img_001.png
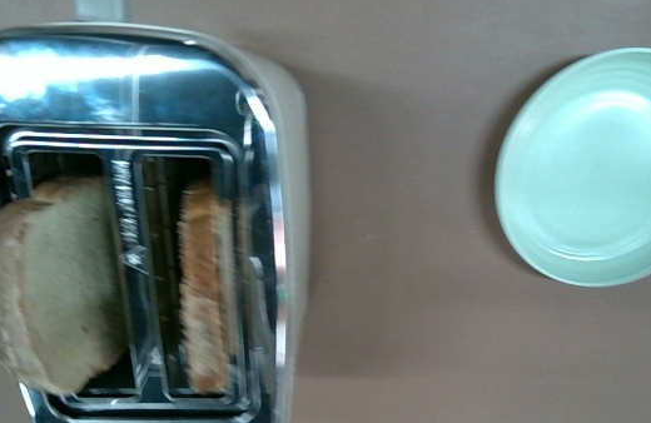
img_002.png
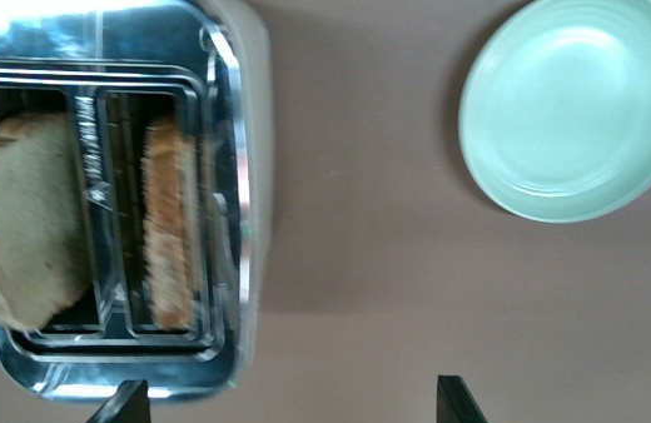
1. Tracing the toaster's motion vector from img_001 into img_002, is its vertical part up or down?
up
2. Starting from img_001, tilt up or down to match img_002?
down
